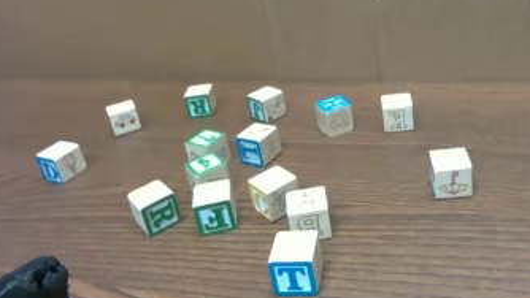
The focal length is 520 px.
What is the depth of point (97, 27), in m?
0.77
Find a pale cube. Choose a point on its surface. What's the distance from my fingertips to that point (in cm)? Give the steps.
Where the fingertips would meet: pixel (338, 286), depth ≈ 9.5 cm
Pale cube: pixel (448, 160), depth ≈ 41.1 cm
Forward = object depth − fingertip depth = 41.1 − 9.5 = 31.6 cm
Right of the fingertips ≈ 8.7 cm
Down from the fingertips ≈ 1.5 cm
Total distance = √(forward² + right² + down²) = √(31.6² + 8.7² + 1.5²) = 32.8 cm
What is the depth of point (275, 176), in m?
0.42
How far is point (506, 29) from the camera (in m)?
0.57
